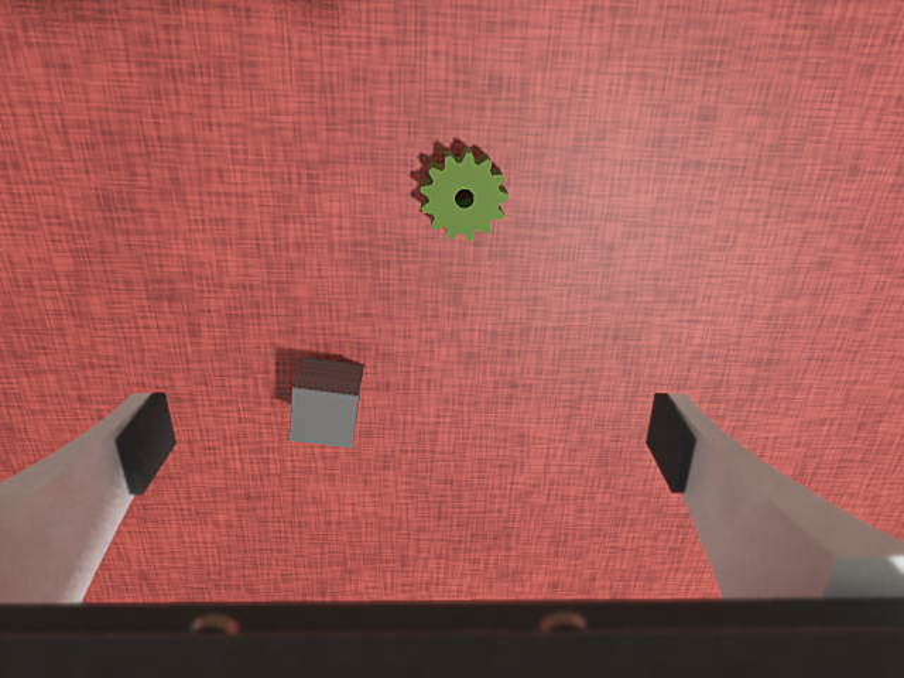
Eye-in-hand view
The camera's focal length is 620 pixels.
I want to know the distance between the gripper fingertips and the gear at column 469, row 208. [mm] Number only. 200
Would the hand remain short of the cube at column 325, row 403 following a 90 mm forward move along its axis? yes
I want to touch pixel column 815, row 116. How should I move, in my own frame, in mm? Number only. Count right and up and forward as positive. 187, 29, 216
